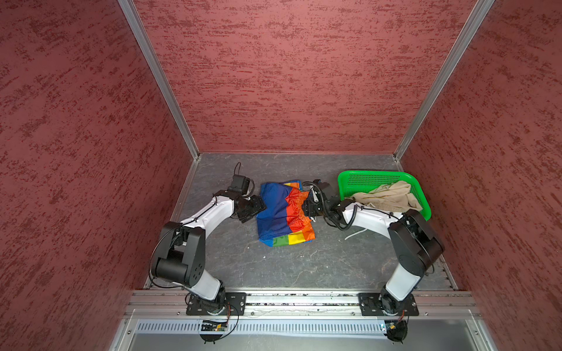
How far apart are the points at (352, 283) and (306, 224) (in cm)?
28.1
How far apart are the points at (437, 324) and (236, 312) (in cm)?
73.2
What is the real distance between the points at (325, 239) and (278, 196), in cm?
28.6
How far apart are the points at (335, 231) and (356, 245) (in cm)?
10.4
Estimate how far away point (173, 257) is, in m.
0.46
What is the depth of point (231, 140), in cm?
120.7
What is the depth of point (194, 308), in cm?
73.7
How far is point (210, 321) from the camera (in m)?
0.74
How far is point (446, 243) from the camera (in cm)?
90.3
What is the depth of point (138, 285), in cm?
80.4
